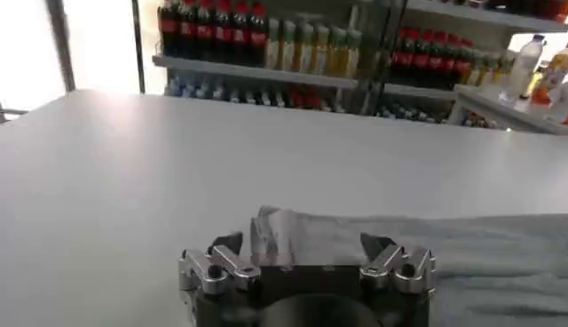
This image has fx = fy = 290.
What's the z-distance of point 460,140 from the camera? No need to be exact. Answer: 22in
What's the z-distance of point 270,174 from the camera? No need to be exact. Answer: 14in
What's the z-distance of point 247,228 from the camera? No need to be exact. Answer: 10in
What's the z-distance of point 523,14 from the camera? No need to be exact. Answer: 53in
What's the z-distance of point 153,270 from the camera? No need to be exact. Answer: 8in
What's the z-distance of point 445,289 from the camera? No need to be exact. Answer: 9in
